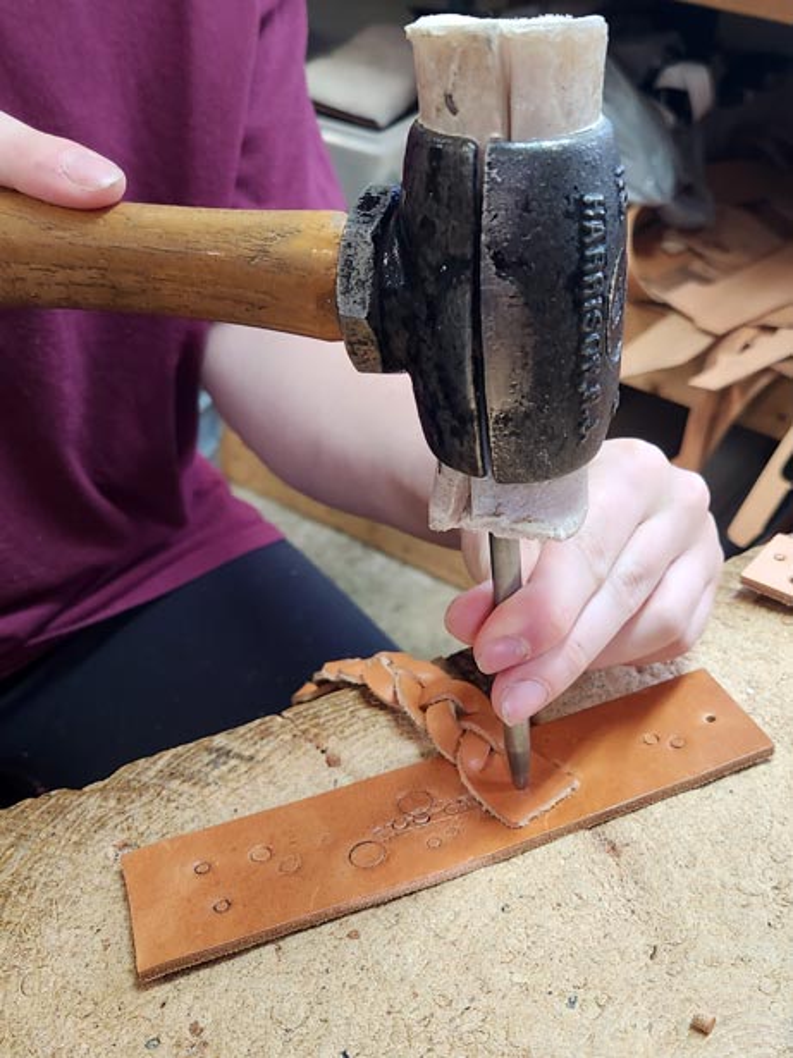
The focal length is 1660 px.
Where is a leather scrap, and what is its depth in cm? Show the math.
Position in the image: (420, 826)
Endpoints: (136, 919), (745, 718)
Span in the image = sqrt((745 - 136)^2 + (919 - 718)^2) = 641 px
Actual span ≈ 20.8 cm
Depth = focal length * actual span / span in the image = 1660 * 20.8 / 641 = 53.9 cm
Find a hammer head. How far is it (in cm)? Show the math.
Position in the image: (496, 298)
Endpoints: (475, 143), (516, 480)
Span in the image = sqrt((516 - 475)^2 + (480 - 143)^2) = 339 px
Actual span ≈ 8.8 cm
Depth = focal length * actual span / span in the image = 1660 * 8.8 / 339 = 43.1 cm
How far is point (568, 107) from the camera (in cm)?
41.1
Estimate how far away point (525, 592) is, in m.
0.527
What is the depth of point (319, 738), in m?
0.576
